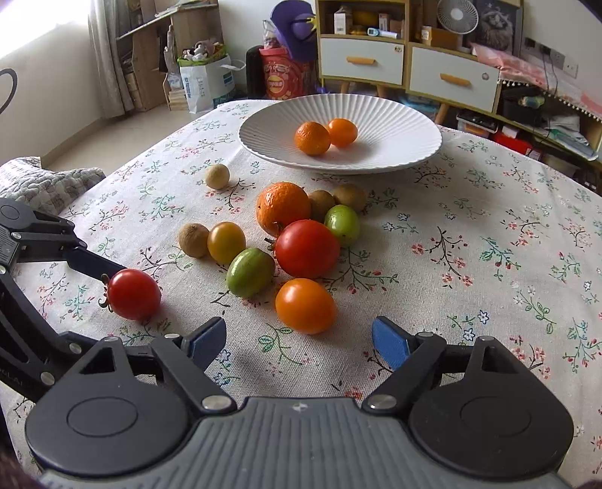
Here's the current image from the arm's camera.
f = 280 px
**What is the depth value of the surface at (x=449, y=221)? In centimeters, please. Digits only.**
21.3

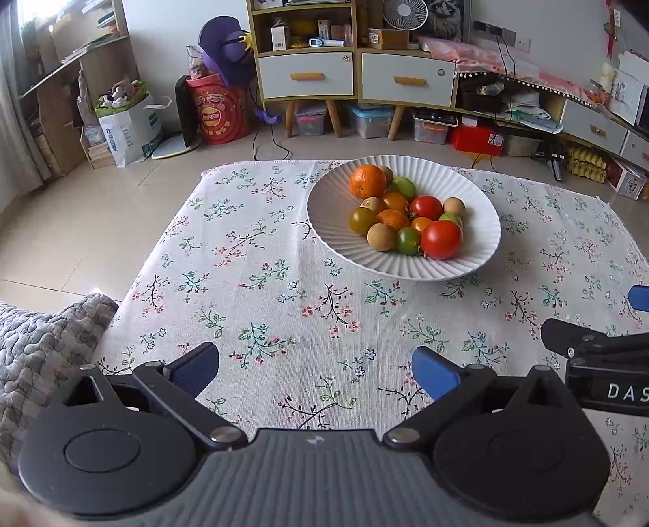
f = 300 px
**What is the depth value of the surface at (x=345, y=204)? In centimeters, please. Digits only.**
33.6

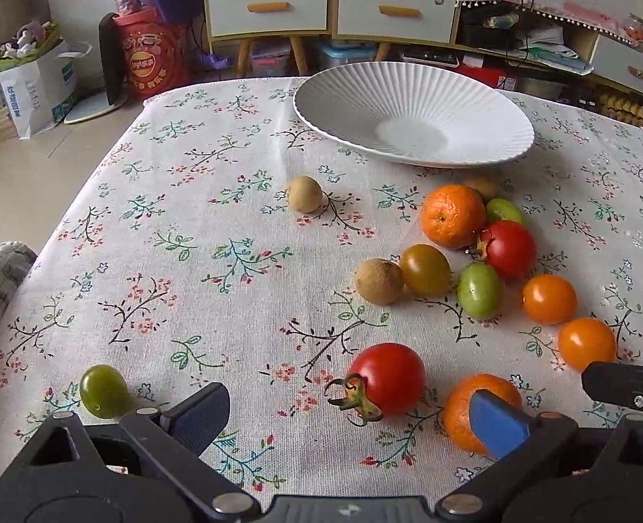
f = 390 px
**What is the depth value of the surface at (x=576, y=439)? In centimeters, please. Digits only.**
7.3

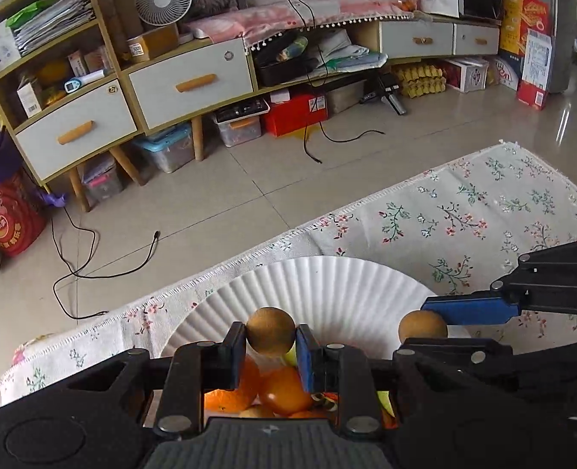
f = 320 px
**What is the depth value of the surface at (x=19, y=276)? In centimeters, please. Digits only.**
78.5

